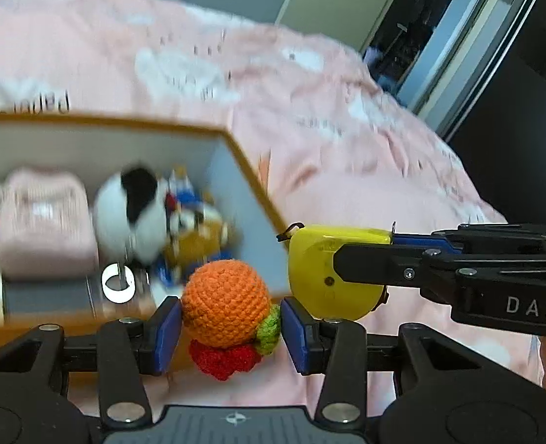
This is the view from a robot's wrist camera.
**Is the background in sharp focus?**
No, the background fabric looks soft and blurry.

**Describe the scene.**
A black gripper holds an orange crocheted ball with red and green parts in front of an open box of soft toys. The box rests on pink patterned fabric, and a yellow object sits beside it. Another black mechanical part reaches in from the right.

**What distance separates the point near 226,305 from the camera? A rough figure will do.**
14 cm

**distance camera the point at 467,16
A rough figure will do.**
256 cm

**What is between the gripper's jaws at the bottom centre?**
An orange crocheted ball

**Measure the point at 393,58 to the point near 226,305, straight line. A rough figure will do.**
447 cm

